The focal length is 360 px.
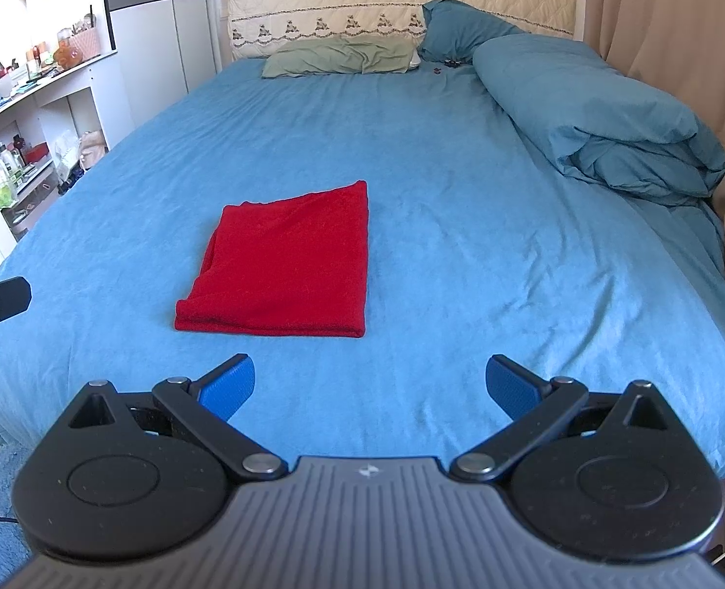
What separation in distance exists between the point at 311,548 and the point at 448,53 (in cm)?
179.6

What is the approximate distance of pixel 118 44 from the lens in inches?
37.16

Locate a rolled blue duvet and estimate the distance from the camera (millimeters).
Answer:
(601, 117), 583 millimeters

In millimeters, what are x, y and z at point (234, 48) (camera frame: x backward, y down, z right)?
(-1475, -1256, -663)

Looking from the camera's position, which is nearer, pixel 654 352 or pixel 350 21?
pixel 654 352

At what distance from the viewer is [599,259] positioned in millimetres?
530

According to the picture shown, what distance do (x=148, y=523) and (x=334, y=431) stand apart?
12.43 inches

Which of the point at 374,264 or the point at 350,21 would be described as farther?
the point at 350,21

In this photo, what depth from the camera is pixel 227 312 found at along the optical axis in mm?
437

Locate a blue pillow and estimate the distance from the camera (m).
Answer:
(460, 27), 1.321 m

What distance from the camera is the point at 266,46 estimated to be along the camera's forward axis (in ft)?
4.82

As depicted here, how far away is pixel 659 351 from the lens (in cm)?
37.9

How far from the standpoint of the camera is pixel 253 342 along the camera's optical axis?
423 mm

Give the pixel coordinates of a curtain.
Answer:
(679, 44)

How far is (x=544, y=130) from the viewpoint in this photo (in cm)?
66.6

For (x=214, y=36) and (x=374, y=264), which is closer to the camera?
(x=374, y=264)

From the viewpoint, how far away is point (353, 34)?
4.705ft

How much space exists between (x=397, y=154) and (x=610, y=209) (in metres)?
0.51

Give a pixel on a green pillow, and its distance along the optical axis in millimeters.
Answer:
(342, 56), 1341 millimeters

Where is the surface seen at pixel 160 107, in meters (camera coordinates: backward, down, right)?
(-1.371, -0.880, -0.965)

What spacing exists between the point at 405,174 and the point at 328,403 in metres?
0.55
